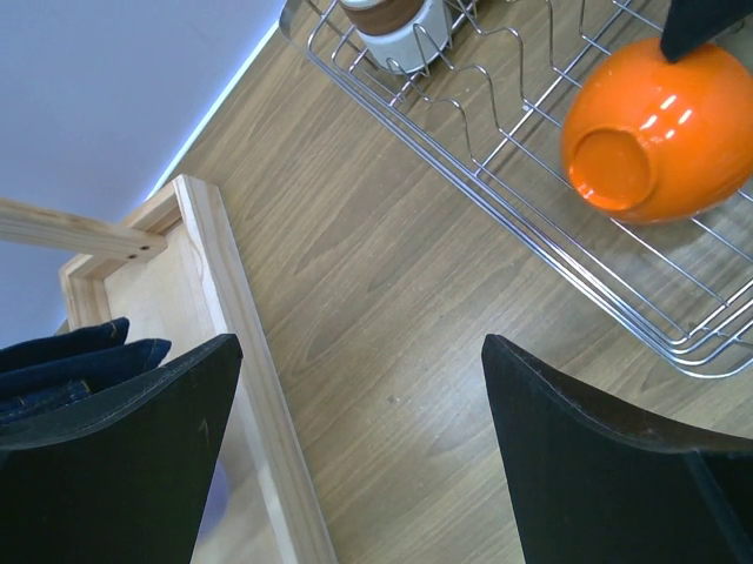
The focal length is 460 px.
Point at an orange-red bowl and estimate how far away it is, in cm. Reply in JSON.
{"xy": [657, 132], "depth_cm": 24.2}
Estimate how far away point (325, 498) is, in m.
0.440
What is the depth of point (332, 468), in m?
0.440
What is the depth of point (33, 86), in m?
0.431
